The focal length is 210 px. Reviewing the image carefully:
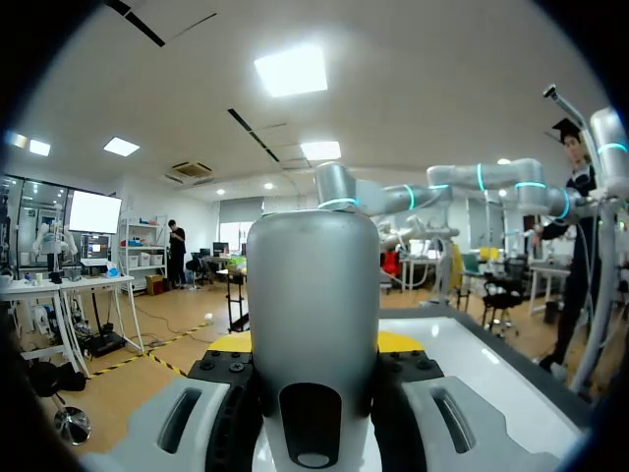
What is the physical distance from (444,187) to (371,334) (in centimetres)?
84.4

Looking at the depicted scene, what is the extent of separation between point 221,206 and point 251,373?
6.16m

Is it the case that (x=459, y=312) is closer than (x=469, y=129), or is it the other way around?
(x=459, y=312)

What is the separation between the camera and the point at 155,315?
7.294 ft

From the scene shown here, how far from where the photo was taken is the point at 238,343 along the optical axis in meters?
0.08

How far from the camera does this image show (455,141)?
2410 mm

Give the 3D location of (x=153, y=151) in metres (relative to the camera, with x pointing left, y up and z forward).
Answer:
(2.735, 1.513, 2.377)

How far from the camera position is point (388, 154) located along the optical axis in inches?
128.25

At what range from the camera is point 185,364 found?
131.1 cm

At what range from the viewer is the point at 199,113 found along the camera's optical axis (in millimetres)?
1829

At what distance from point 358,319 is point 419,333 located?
1.928ft

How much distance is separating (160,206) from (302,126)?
383.6cm

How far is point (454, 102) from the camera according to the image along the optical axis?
1597 millimetres

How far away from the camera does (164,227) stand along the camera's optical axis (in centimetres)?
394.6

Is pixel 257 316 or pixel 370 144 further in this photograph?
pixel 370 144

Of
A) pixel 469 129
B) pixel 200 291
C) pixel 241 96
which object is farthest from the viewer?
pixel 200 291

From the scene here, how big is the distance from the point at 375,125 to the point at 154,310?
427.3cm

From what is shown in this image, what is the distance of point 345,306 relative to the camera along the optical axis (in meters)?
0.07

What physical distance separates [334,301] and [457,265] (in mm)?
2843

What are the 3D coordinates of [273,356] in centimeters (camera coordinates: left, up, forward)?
(1.6, -4.0, 6.5)

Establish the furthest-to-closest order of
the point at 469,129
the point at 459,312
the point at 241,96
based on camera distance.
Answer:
the point at 469,129 → the point at 241,96 → the point at 459,312

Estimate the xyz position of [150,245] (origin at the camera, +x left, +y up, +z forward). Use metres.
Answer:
(3.782, -0.044, 3.555)
